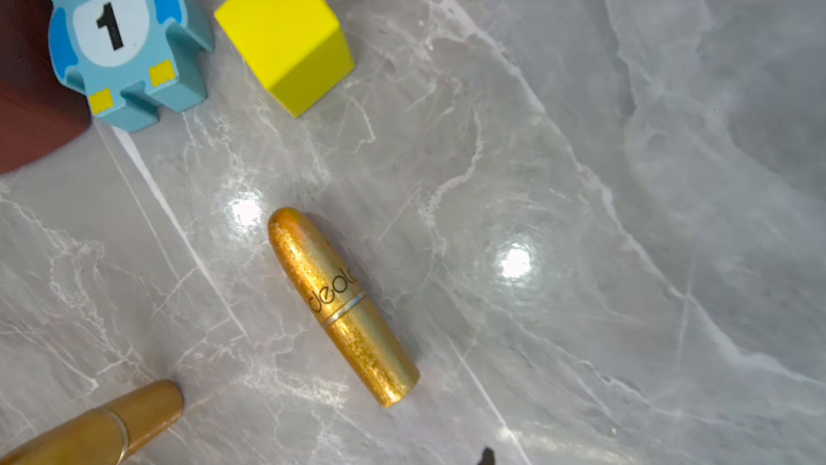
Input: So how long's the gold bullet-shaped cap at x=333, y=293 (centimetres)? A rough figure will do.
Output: Maybe 7 cm.
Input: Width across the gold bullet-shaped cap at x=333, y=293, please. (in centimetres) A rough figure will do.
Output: It's about 2 cm across.
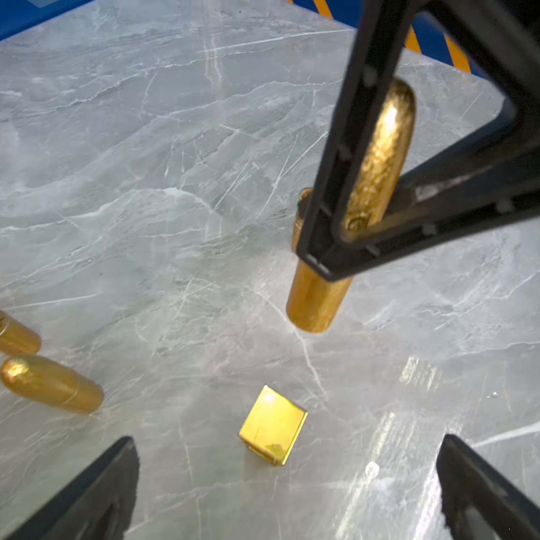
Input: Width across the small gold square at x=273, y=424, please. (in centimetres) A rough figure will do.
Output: It's about 2 cm across.
